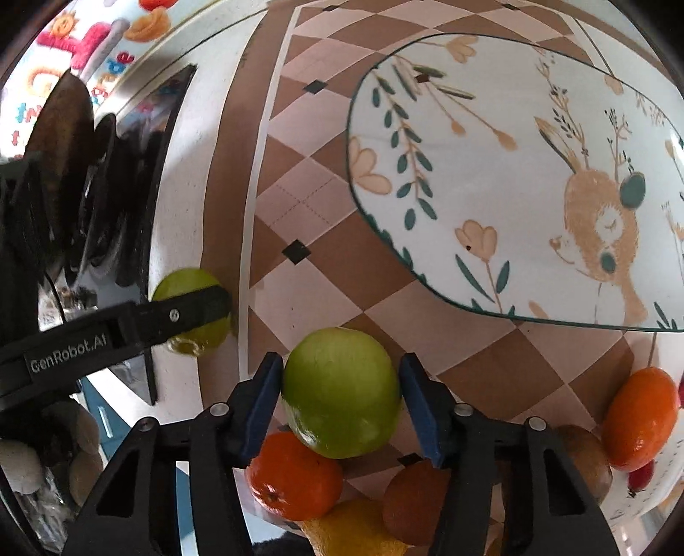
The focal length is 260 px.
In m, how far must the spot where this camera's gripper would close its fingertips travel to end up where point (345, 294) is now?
0.036

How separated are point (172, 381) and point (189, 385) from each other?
29 millimetres

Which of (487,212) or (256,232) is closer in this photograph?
(487,212)

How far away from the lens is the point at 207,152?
0.175 metres

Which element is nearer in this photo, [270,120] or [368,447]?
[368,447]

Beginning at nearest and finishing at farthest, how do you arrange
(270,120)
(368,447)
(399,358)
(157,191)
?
(368,447) < (399,358) < (270,120) < (157,191)

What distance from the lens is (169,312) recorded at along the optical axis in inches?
4.36

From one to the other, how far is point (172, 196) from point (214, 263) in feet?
0.306

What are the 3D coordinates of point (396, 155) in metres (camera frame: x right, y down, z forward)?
(0.027, -0.065, 0.113)

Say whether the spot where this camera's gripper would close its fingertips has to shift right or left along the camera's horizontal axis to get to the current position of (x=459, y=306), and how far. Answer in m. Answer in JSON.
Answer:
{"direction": "right", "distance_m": 0.045}

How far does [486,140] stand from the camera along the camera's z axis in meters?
0.103

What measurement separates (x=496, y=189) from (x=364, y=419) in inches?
4.69

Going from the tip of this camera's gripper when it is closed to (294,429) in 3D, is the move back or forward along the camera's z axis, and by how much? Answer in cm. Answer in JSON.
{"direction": "back", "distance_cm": 2.4}

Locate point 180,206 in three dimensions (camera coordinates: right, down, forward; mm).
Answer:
(-136, -71, 187)

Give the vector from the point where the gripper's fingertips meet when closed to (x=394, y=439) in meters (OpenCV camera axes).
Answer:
(0.030, 0.050, 0.005)

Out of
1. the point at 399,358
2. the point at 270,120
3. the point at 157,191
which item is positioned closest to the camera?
the point at 399,358

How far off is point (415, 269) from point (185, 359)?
0.643ft

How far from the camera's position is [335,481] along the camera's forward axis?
12.3 cm

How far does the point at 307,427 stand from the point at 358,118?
0.460 feet

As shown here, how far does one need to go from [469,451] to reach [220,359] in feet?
0.560

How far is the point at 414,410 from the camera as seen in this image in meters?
0.091

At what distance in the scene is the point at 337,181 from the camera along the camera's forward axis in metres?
0.140

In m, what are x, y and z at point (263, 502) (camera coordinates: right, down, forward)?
(-0.045, 0.124, 0.113)

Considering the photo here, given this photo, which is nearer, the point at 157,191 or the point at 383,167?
the point at 383,167

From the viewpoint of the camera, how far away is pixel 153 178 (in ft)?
0.663

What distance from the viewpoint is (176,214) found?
18.9cm

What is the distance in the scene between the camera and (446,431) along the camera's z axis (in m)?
0.067
